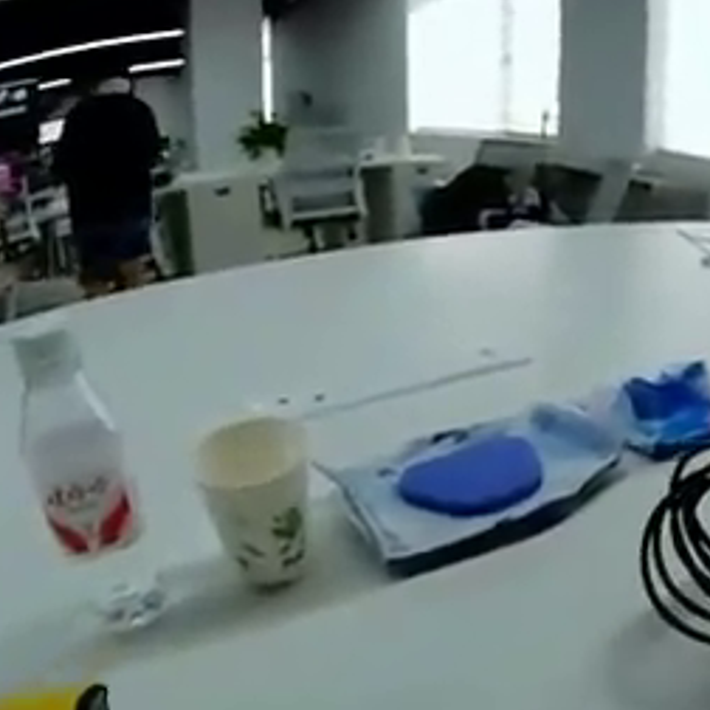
Which is farther away in this picture, the blue-pad packet at pixel [578, 452] or the cup at pixel [249, 460]?
A) the cup
B) the blue-pad packet
B
Tell me how long the cup at pixel [249, 460] is, end to end.
A) 20.3 centimetres
B) 9.8 centimetres
C) 4.8 centimetres
B
How far apart are the cup at pixel [249, 460] and the blue-pad packet at pixel [578, 452] in real space, point to point?
A) 45.7 centimetres
B) 24.4 centimetres
B
